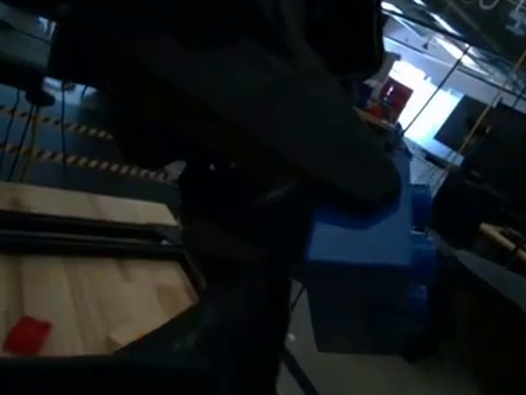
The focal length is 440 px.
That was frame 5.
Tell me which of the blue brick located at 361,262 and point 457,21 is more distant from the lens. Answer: It's point 457,21.
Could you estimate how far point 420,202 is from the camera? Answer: Roughly 9.3 centimetres.
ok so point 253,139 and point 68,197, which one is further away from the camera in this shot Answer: My answer is point 68,197.
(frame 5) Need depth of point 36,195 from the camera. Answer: Approximately 74.2 centimetres.
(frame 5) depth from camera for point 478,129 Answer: Close to 359.0 centimetres.
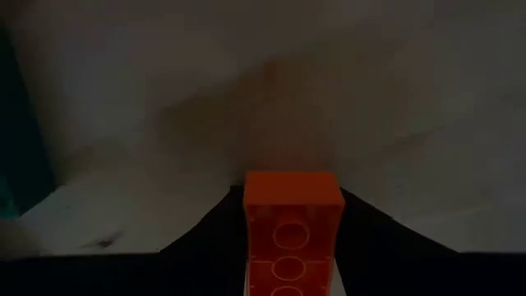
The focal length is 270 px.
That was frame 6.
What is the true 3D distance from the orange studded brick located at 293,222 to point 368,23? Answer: Around 6.8 centimetres.
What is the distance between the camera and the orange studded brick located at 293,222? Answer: The depth is 8.3 centimetres.
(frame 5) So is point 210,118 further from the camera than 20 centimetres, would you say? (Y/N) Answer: N
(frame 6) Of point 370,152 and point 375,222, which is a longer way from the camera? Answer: My answer is point 370,152.
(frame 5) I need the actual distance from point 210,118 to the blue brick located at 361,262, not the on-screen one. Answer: Best guess: 4.5 centimetres.
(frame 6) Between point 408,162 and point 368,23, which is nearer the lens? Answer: Point 368,23, it seems.
